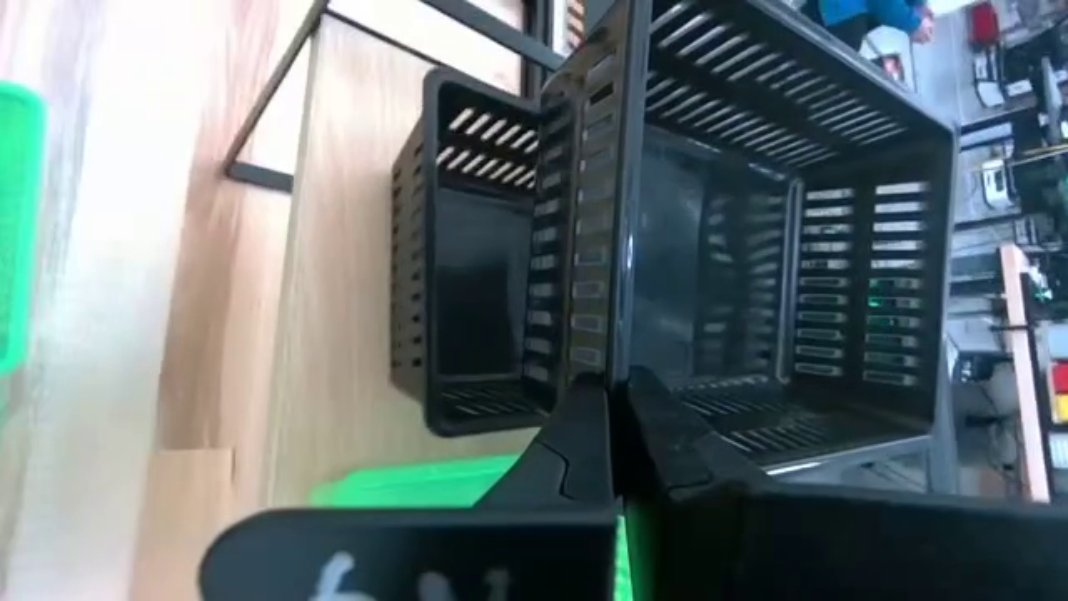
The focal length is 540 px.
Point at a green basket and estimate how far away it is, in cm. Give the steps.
Pixel: (20, 102)
Opposite edges: (23, 89), (23, 359)
Apparent span = 359 - 89 = 270 px
Physical span: about 10.6 cm
Depth = focal length * physical span / apparent span = 540 * 10.6 / 270 = 21.2 cm
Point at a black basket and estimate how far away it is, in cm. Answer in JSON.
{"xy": [464, 164], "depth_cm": 20.9}
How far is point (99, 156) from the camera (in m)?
0.271
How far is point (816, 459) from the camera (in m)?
0.148
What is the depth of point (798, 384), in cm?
21.1
